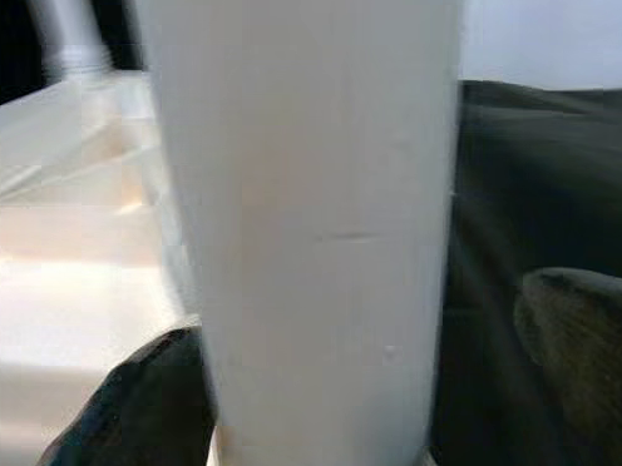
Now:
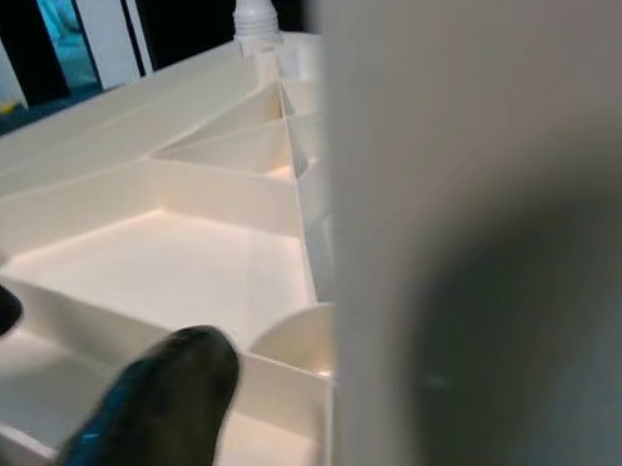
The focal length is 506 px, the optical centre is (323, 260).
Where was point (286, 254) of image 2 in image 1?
[149, 283]
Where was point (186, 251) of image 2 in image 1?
[41, 295]
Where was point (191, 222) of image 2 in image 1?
[42, 266]
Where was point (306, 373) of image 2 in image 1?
hidden
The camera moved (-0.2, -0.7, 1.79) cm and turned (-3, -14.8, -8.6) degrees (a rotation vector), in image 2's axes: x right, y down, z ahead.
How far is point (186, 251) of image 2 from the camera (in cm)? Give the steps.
In image 1: (41, 295)
Lens distortion: small
With the camera's turn undone = (41, 295) rotated by (3, 14.8, 8.6) degrees = (193, 237)
Disparity in y = 237 − 251 = -14 px
Pixels from centre = 237 − 260 = -23 px
Depth = (focal length × move down − pixels from centre × move ahead) / disparity = (506 × (-0.7) − (-23) × 1.79) / (-14) = (-354.2 − (-41.17)) / (-14) = -313.03 / (-14) = 22.4 cm
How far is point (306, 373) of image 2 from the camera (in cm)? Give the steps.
In image 1: hidden, so can't triangulate
Estimated depth ≈ 13.5 cm
